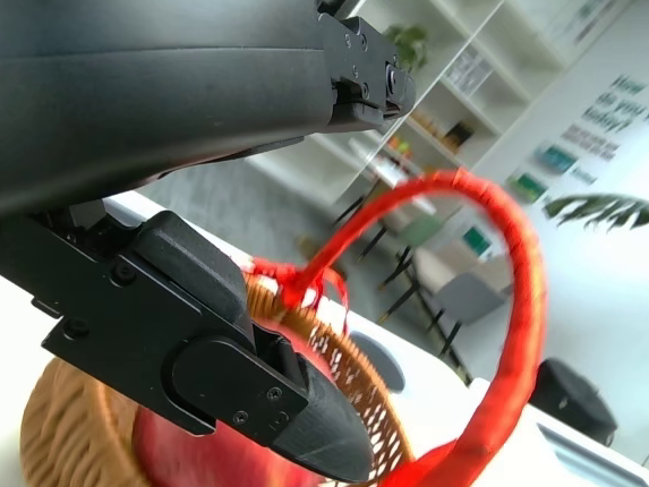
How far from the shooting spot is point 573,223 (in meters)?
2.815

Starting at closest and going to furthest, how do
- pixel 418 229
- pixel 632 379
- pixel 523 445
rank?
1. pixel 523 445
2. pixel 632 379
3. pixel 418 229

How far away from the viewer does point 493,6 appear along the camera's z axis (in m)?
3.173

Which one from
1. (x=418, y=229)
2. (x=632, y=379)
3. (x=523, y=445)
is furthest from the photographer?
(x=418, y=229)

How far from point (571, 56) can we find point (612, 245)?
171.0 cm

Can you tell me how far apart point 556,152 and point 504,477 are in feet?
10.530

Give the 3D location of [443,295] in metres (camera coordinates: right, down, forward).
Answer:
(0.716, 0.311, 2.698)

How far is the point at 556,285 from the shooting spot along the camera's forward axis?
2723 millimetres

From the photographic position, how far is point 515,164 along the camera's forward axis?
11.285ft

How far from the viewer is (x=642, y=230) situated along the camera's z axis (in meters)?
2.438

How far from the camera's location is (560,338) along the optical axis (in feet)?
8.408

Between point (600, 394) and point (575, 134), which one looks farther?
point (575, 134)

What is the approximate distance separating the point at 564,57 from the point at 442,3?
107.1 cm

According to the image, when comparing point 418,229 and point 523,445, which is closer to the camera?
point 523,445

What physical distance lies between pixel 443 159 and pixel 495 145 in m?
0.436

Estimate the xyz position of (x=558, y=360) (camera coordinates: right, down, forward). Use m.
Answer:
(1.198, 0.600, 2.267)

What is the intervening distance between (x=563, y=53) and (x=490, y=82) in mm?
548

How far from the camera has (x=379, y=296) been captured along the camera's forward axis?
298.9 cm

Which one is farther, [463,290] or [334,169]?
[334,169]

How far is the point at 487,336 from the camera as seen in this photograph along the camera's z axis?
296.6cm

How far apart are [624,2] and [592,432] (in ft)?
10.119

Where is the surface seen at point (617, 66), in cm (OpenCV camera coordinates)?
(203.5, -123.2, 306.7)

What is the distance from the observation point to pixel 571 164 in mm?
3024
